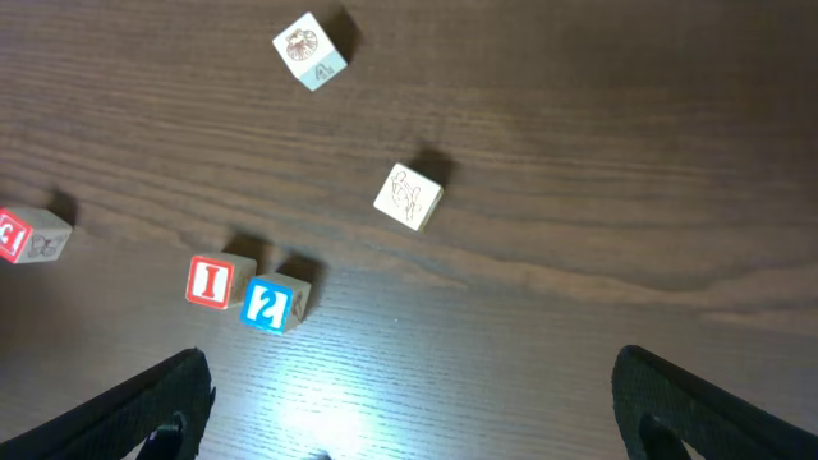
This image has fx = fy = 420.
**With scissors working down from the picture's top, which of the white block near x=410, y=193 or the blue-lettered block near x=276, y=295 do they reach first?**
the white block

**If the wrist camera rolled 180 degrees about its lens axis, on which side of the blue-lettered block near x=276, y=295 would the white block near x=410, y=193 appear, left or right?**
left

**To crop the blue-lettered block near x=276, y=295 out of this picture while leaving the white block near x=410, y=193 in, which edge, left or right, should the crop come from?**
left

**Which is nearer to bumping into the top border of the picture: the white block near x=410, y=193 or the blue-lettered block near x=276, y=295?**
the white block

